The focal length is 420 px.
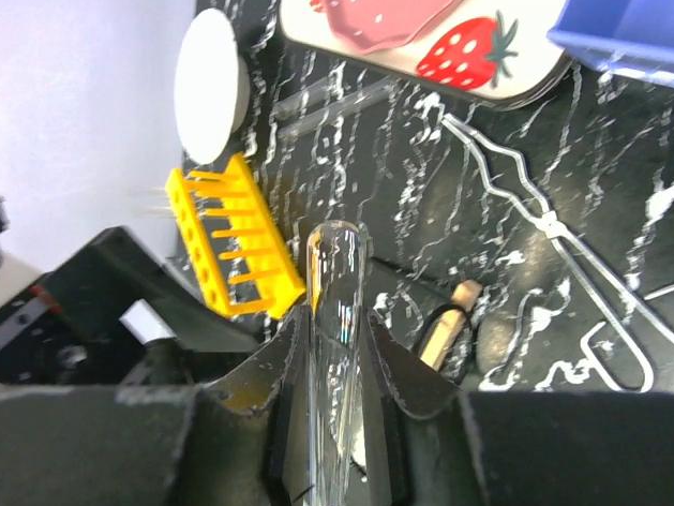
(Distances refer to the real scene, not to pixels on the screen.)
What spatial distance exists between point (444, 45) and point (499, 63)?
0.184 feet

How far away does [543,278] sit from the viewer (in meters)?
0.301

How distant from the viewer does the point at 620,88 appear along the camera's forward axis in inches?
10.13

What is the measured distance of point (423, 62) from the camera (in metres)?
0.357

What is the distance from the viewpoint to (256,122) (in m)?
0.576

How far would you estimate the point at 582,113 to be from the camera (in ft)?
0.901

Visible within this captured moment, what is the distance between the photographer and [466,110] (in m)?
0.338

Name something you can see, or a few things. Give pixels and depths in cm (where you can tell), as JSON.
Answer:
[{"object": "tube", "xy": [333, 318], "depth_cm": 14.5}, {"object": "rack", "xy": [235, 249]}]

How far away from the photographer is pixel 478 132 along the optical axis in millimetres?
331

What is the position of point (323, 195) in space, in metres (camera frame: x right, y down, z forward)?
(-0.016, -0.065, 0.482)

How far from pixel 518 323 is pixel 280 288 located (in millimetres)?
305

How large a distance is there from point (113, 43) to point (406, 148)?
0.560 m

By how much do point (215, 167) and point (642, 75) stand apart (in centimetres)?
57.1

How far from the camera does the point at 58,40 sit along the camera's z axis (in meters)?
0.627

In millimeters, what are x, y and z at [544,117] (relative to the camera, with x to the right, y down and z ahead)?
(146, -95, 292)

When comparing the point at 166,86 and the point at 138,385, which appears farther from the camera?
the point at 166,86

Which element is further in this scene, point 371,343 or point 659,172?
point 659,172
